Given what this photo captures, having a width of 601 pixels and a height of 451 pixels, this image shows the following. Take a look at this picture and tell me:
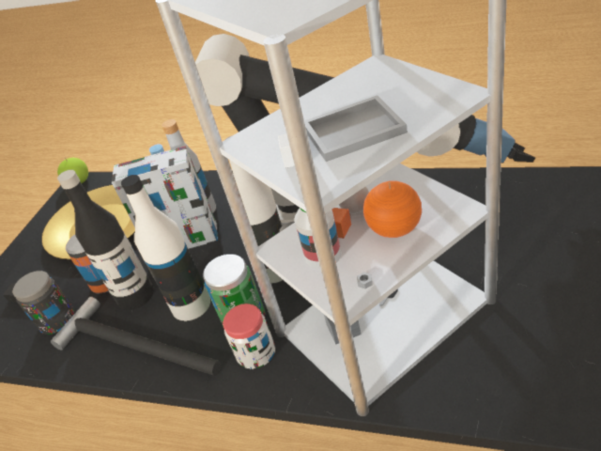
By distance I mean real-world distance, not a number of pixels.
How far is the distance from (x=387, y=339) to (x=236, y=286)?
261 mm

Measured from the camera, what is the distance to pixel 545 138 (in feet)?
9.068

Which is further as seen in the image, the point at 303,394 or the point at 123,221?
the point at 123,221

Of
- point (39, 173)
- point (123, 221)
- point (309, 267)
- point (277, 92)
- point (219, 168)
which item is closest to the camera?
point (277, 92)

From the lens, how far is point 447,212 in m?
0.850

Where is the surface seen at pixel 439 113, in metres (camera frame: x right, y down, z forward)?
(0.169, -0.137, 0.701)

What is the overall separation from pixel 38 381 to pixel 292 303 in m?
0.478

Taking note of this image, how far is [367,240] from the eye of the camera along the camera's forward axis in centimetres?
84.0

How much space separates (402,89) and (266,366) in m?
0.497

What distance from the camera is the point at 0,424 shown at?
213.9 cm

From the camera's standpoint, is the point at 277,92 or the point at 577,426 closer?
the point at 277,92

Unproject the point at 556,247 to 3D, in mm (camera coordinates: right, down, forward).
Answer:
(455, 39, 1025)

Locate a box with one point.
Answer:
[171,193]

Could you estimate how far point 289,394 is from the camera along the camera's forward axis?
90.9cm

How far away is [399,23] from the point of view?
4.057 m

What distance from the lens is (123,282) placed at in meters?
1.073

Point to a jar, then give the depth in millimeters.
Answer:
(43, 302), 1059 millimeters

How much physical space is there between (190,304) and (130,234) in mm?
306

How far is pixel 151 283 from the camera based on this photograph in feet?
3.827
